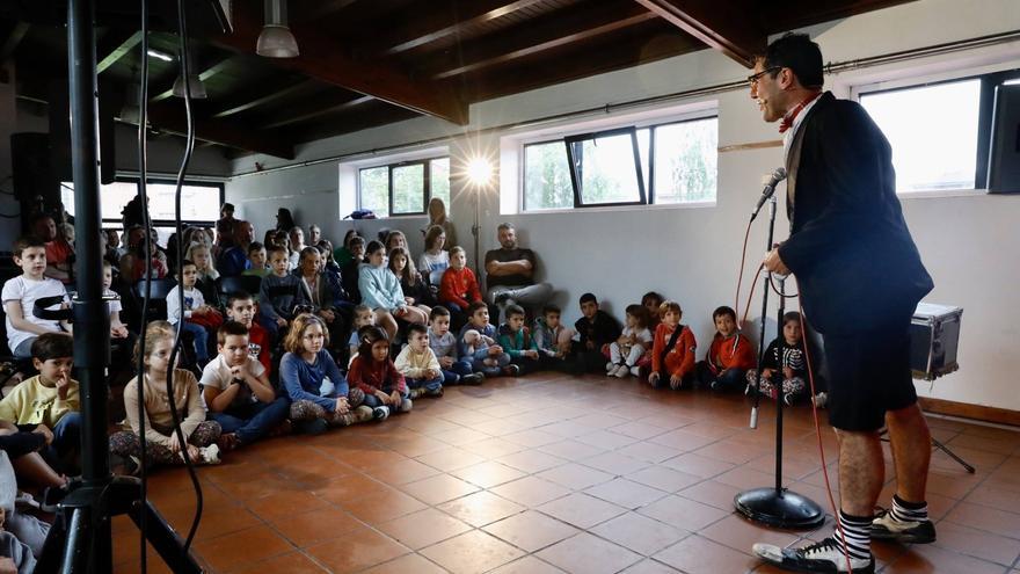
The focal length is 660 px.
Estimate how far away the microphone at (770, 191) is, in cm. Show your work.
Edge pixels: (785, 169), (750, 218)
True span parallel to the image plane ≈ 21.0 cm
Span in the image = √((785 − 750)² + (218 − 169)²) = 60 px
Depth = focal length × true span ÷ span in the image = 660 × 21.0 ÷ 60 = 231.0 cm
